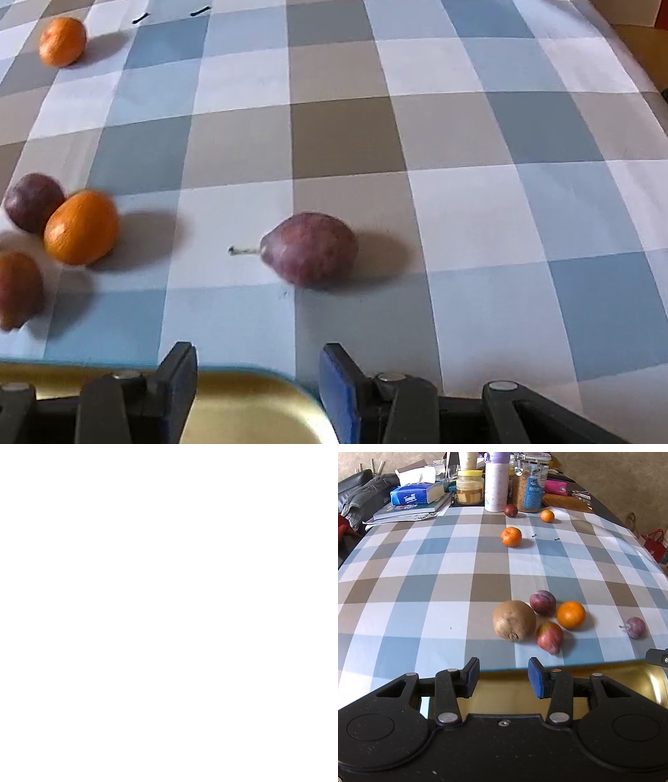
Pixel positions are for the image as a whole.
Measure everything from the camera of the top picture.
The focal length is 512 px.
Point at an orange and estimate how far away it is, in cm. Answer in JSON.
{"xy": [80, 226], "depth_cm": 24.1}
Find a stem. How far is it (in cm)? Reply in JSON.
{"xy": [246, 251], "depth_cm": 25.5}
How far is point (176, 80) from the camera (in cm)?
34.7
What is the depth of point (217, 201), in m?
0.276
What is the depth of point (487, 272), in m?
0.226
